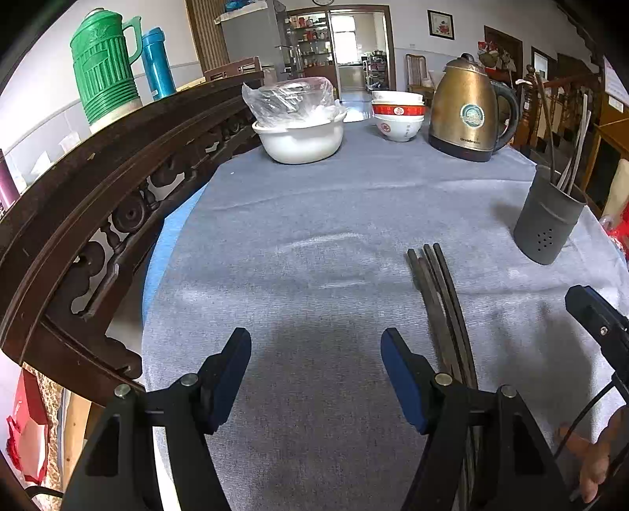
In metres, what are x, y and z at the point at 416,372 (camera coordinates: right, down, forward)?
(0.038, 0.037, 0.077)

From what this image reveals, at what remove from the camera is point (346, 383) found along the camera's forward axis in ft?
0.536

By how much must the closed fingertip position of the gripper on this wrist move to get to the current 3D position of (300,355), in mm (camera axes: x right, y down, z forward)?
(-10, 33, 53)

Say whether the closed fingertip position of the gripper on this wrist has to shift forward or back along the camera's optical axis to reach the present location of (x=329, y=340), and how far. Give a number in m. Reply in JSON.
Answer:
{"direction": "forward", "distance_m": 0.058}

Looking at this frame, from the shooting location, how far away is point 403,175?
34.9 cm

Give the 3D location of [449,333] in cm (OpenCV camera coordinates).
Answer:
(11.0, 5.2, 16.8)

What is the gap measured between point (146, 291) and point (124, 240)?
0.355 feet

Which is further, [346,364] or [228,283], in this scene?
[228,283]

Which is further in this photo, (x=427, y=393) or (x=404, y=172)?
(x=404, y=172)

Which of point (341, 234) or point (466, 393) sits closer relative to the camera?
point (466, 393)

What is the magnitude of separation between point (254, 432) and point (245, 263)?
173 mm

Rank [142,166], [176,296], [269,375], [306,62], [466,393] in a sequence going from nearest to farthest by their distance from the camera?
[466,393]
[269,375]
[176,296]
[142,166]
[306,62]

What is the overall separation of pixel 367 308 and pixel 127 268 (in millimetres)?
339

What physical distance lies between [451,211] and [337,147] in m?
0.251

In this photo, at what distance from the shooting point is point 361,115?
283.3cm

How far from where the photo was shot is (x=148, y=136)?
0.281 meters

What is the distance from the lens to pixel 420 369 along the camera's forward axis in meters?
0.078

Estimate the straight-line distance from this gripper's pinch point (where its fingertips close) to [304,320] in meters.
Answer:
0.073

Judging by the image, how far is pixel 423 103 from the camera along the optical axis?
0.385 metres

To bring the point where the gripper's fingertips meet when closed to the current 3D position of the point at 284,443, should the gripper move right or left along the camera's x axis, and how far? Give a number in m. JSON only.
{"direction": "left", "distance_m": 0.020}

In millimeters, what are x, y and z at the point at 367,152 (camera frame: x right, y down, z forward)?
(105, -227, 421)

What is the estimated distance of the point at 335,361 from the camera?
0.578 ft

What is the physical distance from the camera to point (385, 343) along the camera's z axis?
0.345 feet

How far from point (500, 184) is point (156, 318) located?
0.554m

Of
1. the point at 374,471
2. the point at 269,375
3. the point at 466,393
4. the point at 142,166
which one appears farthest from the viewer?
the point at 142,166

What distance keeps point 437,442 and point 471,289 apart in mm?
195

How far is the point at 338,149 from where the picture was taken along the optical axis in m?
0.448
